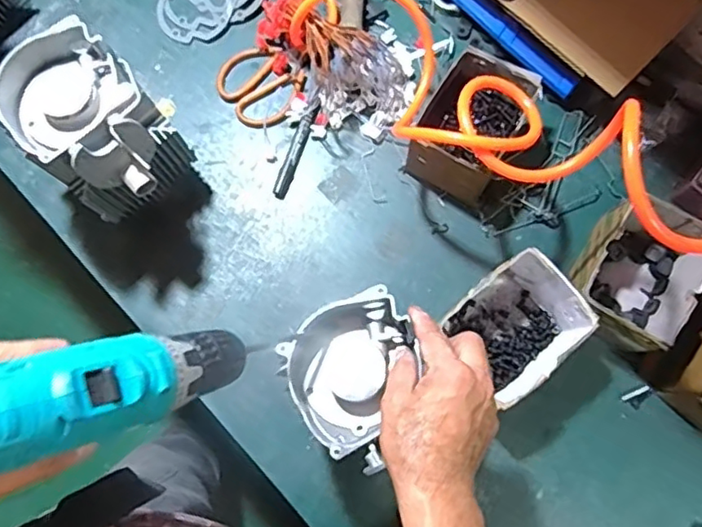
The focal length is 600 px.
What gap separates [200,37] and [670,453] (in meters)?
0.765

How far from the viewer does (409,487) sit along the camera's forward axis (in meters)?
0.403

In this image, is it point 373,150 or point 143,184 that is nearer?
point 143,184

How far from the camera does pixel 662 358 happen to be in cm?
71.5

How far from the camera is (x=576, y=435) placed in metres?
0.673

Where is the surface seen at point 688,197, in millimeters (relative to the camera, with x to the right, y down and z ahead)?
(407, -80, 703)

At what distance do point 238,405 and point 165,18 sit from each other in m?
0.509

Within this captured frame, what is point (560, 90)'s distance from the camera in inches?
28.41

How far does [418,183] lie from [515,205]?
0.399 ft

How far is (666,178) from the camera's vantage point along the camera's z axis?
764 millimetres

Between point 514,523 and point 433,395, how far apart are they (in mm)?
320

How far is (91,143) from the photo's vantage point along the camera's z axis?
534mm

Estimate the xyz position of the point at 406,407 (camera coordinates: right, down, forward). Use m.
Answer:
(0.040, 0.104, 0.431)

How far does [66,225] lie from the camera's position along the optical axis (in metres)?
0.737

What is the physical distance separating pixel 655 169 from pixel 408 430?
0.543 m

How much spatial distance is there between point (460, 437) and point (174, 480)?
464mm

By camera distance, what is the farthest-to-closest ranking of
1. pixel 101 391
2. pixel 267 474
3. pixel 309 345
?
pixel 267 474
pixel 309 345
pixel 101 391

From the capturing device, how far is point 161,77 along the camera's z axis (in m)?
0.766

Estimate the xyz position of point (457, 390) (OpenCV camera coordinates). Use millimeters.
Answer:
(75, 89, 419)

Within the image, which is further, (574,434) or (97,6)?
(97,6)

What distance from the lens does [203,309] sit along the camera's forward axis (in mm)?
704

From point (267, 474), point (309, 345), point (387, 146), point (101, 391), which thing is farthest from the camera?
point (387, 146)
